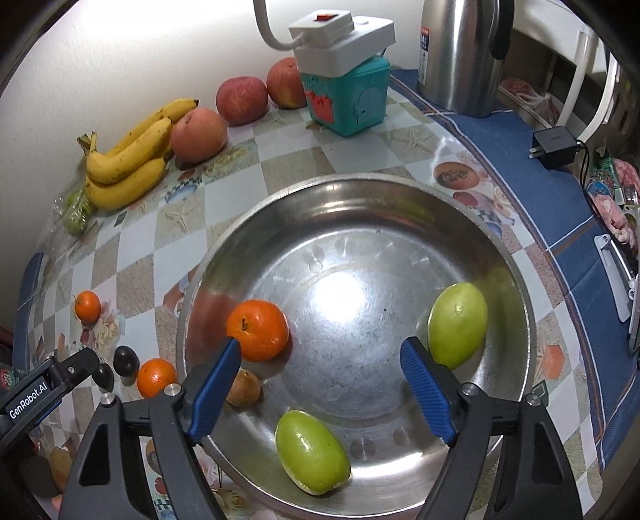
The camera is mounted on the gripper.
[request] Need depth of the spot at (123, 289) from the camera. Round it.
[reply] 0.20 m
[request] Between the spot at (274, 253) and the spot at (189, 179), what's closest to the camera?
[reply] the spot at (274, 253)
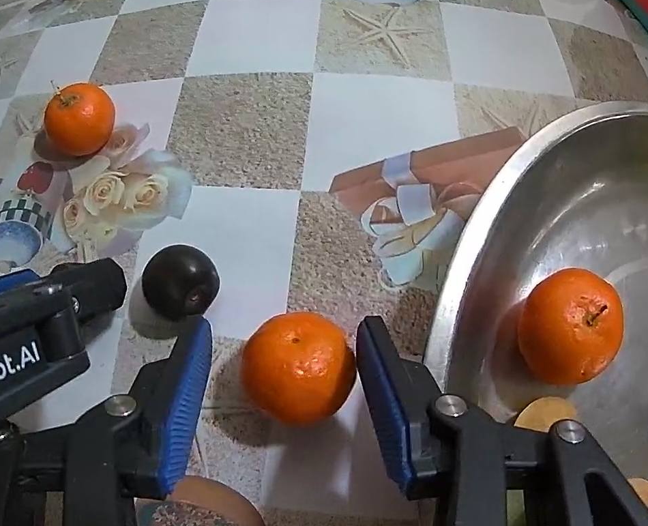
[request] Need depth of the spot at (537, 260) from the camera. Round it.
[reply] 0.15 m
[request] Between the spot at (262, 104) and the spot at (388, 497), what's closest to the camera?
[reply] the spot at (388, 497)
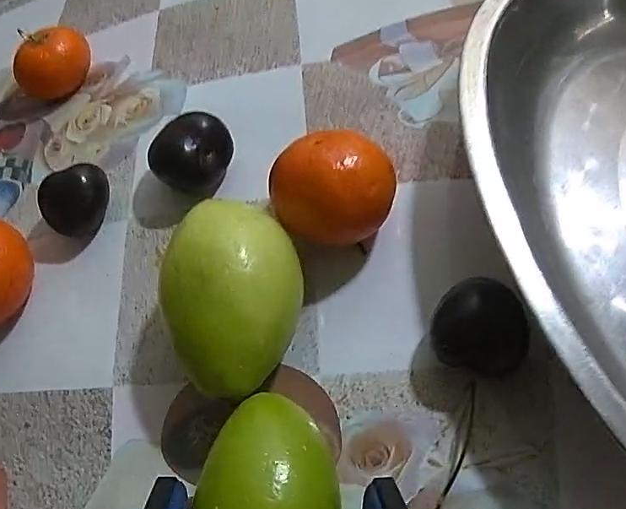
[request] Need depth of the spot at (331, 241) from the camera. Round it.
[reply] 0.15 m
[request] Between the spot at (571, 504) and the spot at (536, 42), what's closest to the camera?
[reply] the spot at (571, 504)
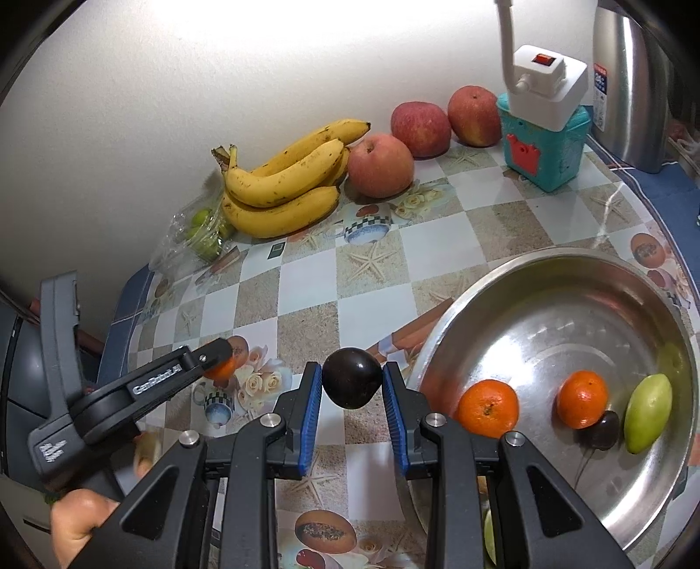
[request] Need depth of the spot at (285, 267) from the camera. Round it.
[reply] 0.29 m
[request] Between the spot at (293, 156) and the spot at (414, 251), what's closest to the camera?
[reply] the spot at (414, 251)
